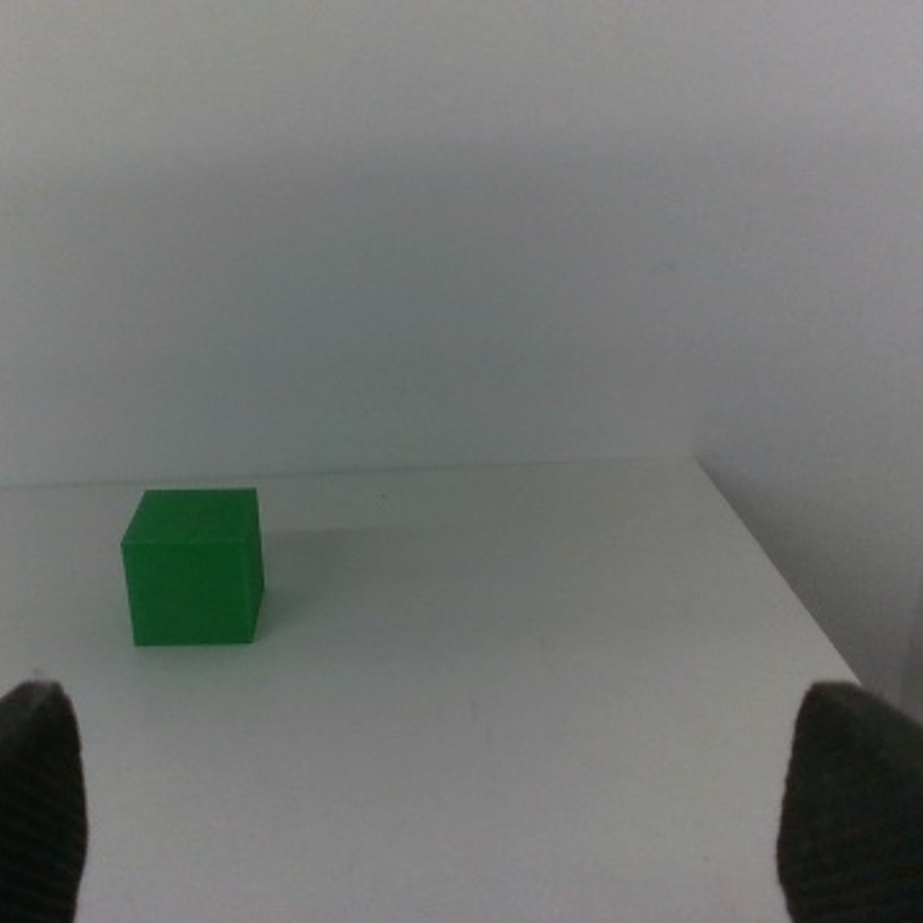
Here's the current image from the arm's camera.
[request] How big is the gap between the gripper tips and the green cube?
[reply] Close to 0.369 metres.
